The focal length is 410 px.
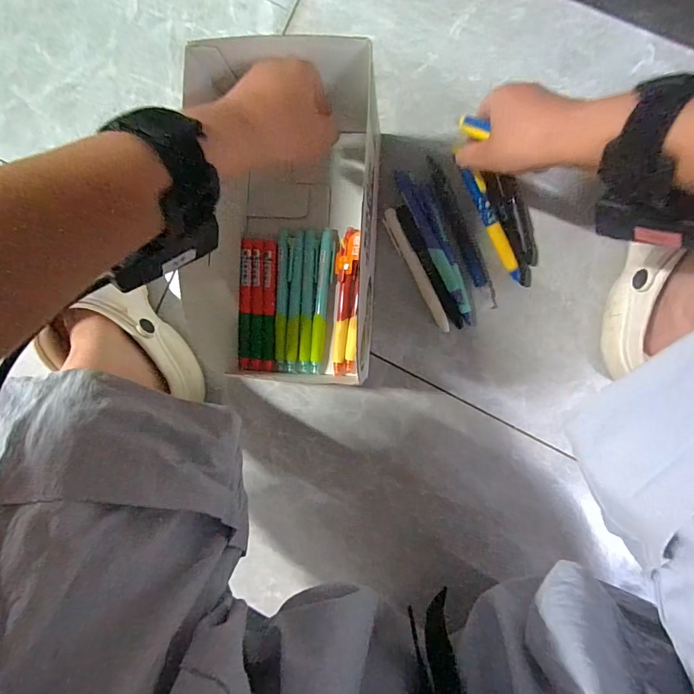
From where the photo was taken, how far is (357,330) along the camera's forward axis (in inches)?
16.07

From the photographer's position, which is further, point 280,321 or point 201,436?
point 280,321

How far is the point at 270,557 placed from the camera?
43.7 cm

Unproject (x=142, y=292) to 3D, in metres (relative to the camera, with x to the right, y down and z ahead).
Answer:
(-0.211, -0.056, 0.423)

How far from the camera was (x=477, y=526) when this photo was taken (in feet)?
1.33

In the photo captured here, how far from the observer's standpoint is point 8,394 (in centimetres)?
21.4

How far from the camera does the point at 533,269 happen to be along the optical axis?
38.9 centimetres

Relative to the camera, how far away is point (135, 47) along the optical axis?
0.43 metres

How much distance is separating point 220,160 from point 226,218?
0.652ft

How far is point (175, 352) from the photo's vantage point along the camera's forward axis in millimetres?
406

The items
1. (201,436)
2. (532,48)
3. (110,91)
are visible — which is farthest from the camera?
(110,91)

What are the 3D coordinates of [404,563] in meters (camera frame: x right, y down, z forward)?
(0.058, 0.218, 0.414)

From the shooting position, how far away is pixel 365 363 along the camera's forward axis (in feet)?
1.34

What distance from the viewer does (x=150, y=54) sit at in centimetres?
42.9

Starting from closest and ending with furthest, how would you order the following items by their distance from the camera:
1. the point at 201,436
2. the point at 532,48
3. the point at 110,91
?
the point at 201,436 → the point at 532,48 → the point at 110,91

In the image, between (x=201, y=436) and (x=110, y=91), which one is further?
(x=110, y=91)

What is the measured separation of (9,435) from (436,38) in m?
0.46

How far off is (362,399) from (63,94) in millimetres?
463

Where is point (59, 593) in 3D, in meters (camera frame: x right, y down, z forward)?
(-0.116, 0.100, 0.166)

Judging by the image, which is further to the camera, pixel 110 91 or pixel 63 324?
pixel 110 91

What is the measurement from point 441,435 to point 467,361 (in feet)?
0.26

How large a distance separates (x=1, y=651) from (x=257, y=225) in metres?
0.35

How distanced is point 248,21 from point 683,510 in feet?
1.71
